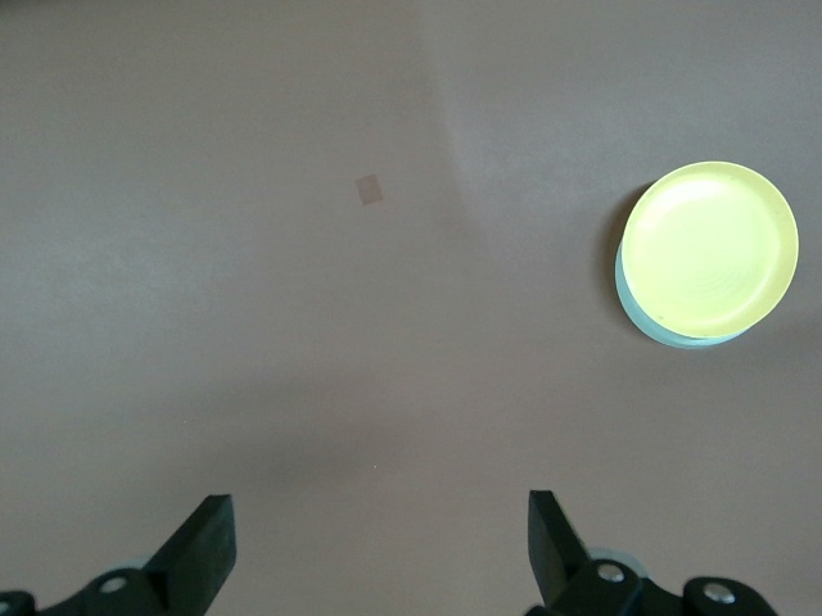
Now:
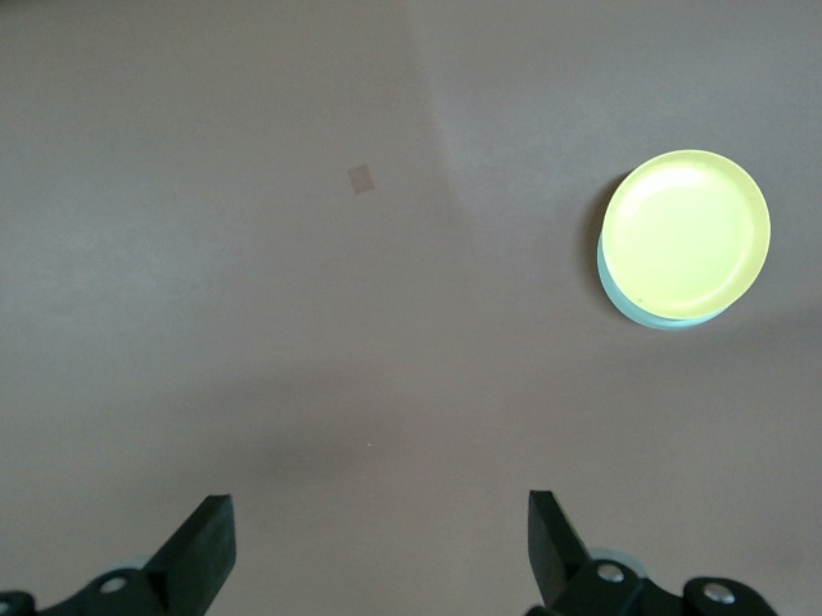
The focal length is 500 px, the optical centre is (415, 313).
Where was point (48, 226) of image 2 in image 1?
[43, 236]
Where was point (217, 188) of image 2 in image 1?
[220, 197]
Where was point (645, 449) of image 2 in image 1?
[664, 473]
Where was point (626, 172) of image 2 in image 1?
[646, 184]
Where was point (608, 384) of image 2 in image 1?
[626, 405]
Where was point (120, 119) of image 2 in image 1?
[119, 126]
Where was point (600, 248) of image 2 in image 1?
[619, 262]
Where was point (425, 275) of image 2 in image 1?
[436, 289]
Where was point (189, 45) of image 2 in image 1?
[192, 49]
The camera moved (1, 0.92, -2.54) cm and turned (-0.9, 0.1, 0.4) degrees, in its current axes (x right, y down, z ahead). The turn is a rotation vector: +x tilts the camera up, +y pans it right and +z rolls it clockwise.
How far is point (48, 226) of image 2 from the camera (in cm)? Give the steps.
In image 1: (43, 236)
Lens distortion: small
With the camera's turn undone = (43, 236) rotated by (0.9, -0.1, -0.4) degrees = (40, 230)
Shift in x = 40 − 48 = -8 px, too small to triangulate
Estimated depth ≈ 58.3 cm
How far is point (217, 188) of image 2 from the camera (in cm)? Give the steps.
In image 1: (220, 197)
Lens distortion: small
With the camera's turn undone = (220, 197) rotated by (0.9, -0.1, -0.4) degrees = (217, 190)
Shift in y = 190 − 188 = 2 px, too small to triangulate
Estimated depth ≈ 57.5 cm
